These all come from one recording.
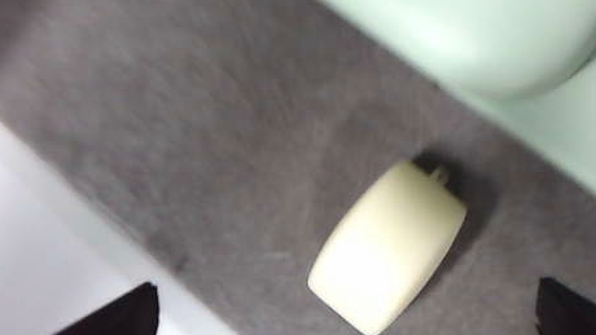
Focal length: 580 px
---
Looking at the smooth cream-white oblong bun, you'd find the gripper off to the left in this shot.
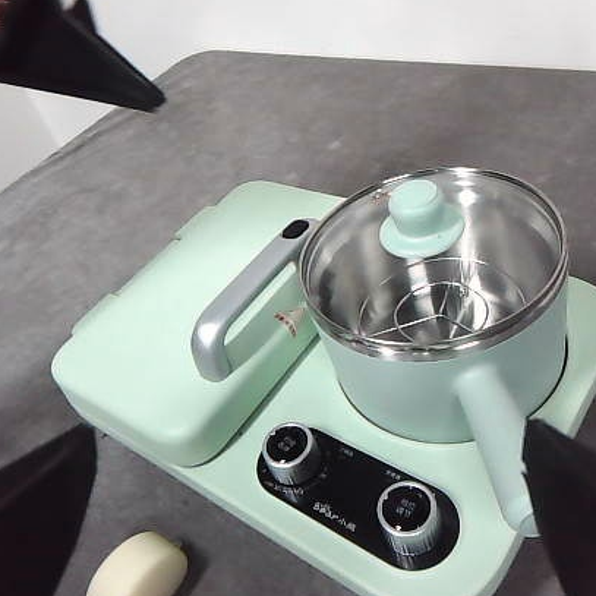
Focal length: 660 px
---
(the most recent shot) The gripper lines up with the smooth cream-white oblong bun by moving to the left.
